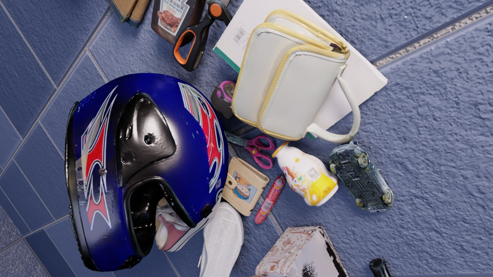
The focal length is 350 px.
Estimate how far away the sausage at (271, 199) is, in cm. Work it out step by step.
Edge pixels: (283, 174), (257, 223)
Actual size ≈ 10.5 cm
Size in pixels = √((283 − 257)² + (223 − 174)²) = 55 px
Depth = focal length × actual size ÷ size in pixels = 350 × 10.5 ÷ 55 = 66.8 cm
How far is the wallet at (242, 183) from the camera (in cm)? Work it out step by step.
Edge pixels: (252, 166), (230, 205)
Actual size ≈ 8.6 cm
Size in pixels = √((252 − 230)² + (205 − 166)²) = 45 px
Depth = focal length × actual size ÷ size in pixels = 350 × 8.6 ÷ 45 = 66.9 cm
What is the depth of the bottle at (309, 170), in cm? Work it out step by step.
Edge pixels: (279, 147), (330, 198)
Actual size ≈ 11.4 cm
Size in pixels = √((330 − 279)² + (198 − 147)²) = 72 px
Depth = focal length × actual size ÷ size in pixels = 350 × 11.4 ÷ 72 = 55.4 cm
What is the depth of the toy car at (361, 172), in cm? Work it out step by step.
Edge pixels: (337, 146), (387, 210)
Actual size ≈ 11.8 cm
Size in pixels = √((387 − 337)² + (210 − 146)²) = 81 px
Depth = focal length × actual size ÷ size in pixels = 350 × 11.8 ÷ 81 = 51.0 cm
